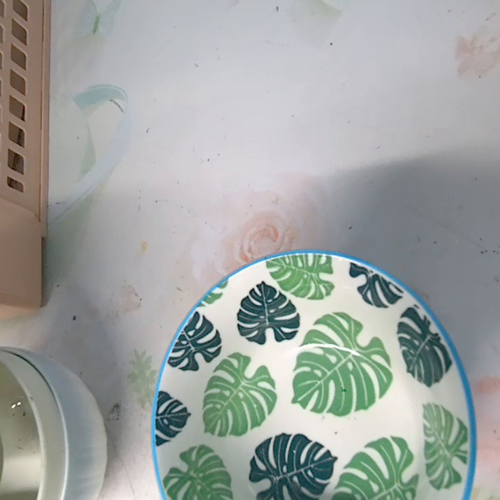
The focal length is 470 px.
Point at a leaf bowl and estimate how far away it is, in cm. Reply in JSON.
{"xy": [315, 418], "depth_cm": 22.2}
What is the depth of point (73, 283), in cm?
34.6
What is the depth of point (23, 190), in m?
0.349
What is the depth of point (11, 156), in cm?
35.1
